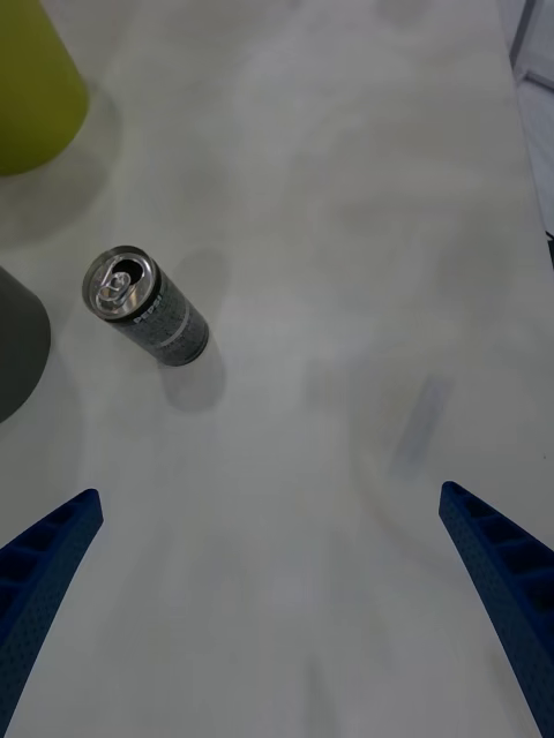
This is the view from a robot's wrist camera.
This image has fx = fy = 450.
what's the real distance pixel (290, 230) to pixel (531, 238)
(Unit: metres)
Approximately 0.193 metres.

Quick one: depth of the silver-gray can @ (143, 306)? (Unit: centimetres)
Approximately 28.8 centimetres.

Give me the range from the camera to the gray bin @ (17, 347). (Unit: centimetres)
Approximately 37.5 centimetres.

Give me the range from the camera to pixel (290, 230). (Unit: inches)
Approximately 15.6 inches.

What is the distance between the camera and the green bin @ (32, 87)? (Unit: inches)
Approximately 16.8 inches.

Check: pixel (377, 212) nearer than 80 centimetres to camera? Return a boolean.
True

